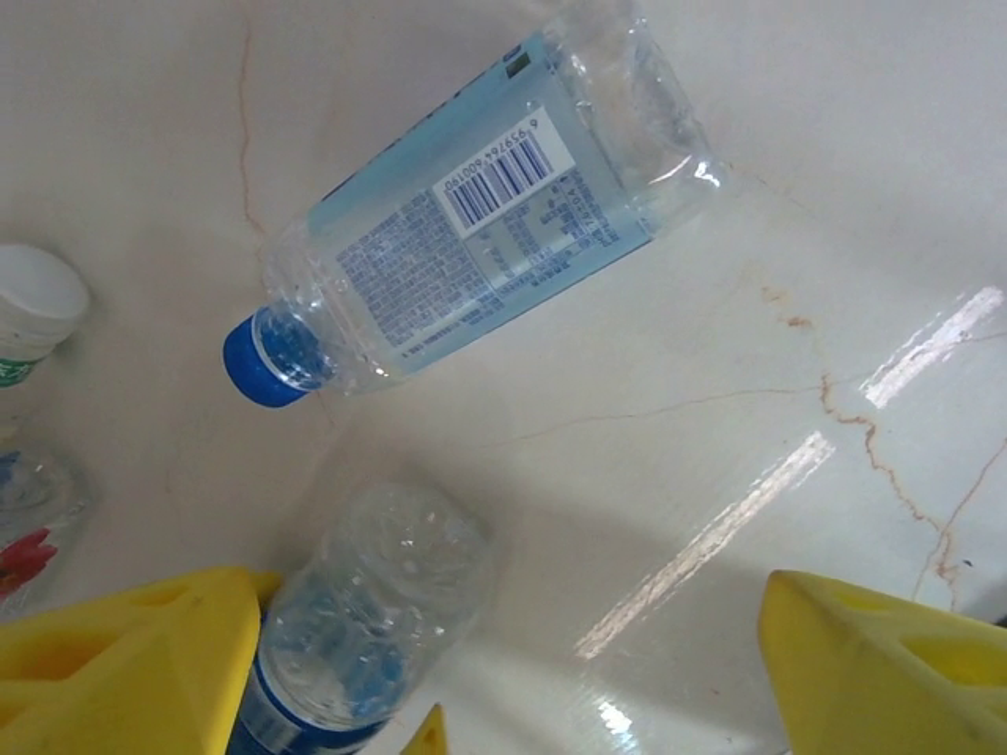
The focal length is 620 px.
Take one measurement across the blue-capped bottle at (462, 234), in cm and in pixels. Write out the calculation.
Physical size ≈ 5.2 cm
Endpoints: (399, 140), (516, 313)
Size in pixels = √((516 - 399)² + (313 - 140)²) = 209 px
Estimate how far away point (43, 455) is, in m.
0.295
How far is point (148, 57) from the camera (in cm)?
22.3
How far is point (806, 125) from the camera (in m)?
0.169
